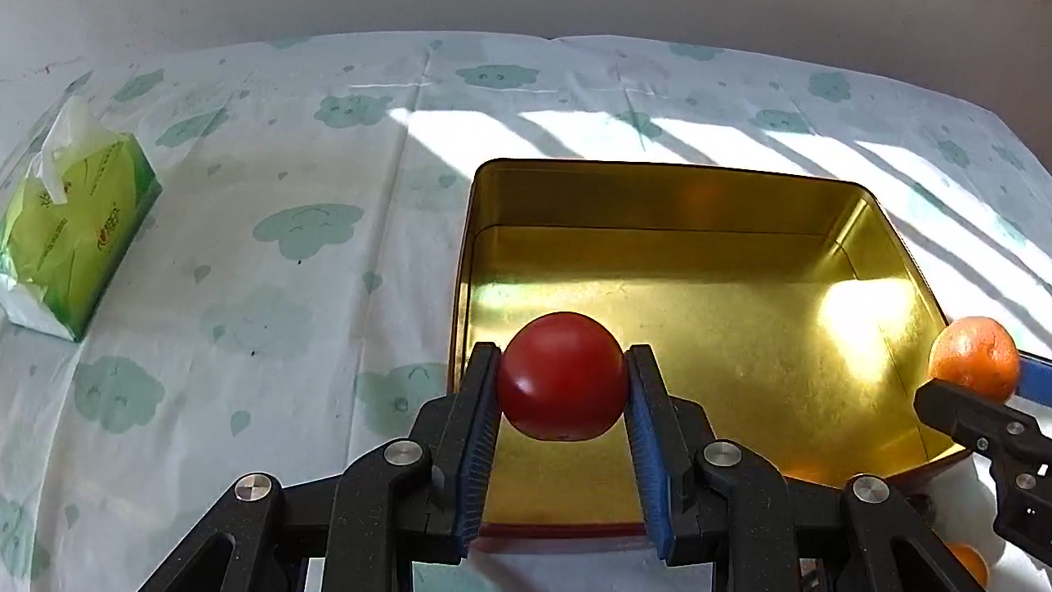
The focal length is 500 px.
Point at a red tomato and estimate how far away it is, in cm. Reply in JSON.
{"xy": [564, 387], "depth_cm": 10.1}
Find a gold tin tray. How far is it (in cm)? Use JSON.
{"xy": [777, 298], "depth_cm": 26.4}
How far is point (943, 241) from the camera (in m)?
0.315
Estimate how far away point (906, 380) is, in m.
0.221
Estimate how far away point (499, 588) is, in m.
0.152
